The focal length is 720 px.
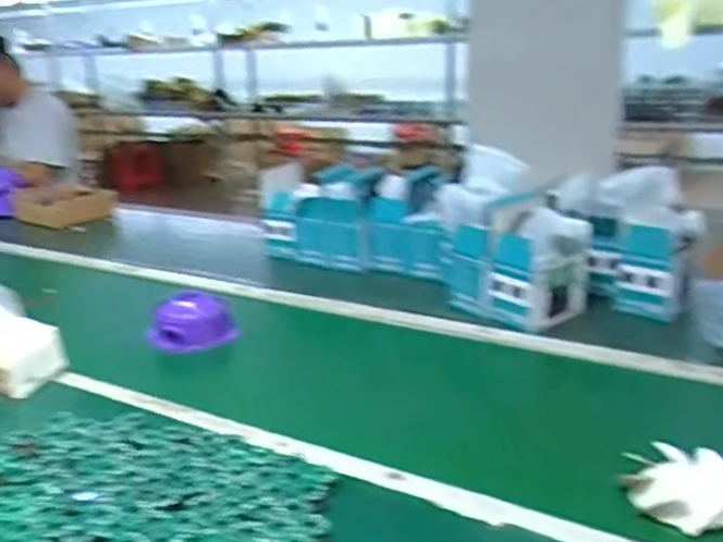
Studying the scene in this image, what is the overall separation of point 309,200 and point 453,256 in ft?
1.250

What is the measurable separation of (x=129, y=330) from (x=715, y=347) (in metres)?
1.015

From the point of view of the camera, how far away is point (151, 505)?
2.353 feet

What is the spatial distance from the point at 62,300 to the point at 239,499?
2.812 feet

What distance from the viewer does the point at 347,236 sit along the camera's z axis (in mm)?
1516

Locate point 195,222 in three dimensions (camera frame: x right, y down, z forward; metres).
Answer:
(-0.475, -0.139, 2.031)

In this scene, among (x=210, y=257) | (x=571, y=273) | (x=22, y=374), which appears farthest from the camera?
(x=210, y=257)

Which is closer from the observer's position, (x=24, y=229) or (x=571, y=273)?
(x=571, y=273)

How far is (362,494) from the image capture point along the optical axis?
745mm

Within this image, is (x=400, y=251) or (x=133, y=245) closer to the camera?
(x=400, y=251)

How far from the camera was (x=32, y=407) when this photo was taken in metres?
0.948

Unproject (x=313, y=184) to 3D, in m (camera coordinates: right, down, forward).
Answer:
(-0.105, -0.187, 1.543)

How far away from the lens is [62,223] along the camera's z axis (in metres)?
2.002

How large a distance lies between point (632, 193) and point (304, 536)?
0.987 metres

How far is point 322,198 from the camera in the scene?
1.548 m

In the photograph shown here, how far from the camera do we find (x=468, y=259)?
1.284m

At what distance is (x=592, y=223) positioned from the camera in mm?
1284

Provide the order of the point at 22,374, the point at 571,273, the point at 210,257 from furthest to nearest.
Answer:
the point at 210,257
the point at 571,273
the point at 22,374

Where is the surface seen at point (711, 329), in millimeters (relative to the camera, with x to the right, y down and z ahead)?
(537, 89, 1133)

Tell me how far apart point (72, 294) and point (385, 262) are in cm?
64.4

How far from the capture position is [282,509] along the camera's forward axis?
0.713 metres

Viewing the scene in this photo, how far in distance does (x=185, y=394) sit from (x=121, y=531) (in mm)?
622

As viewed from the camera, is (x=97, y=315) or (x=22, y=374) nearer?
(x=22, y=374)
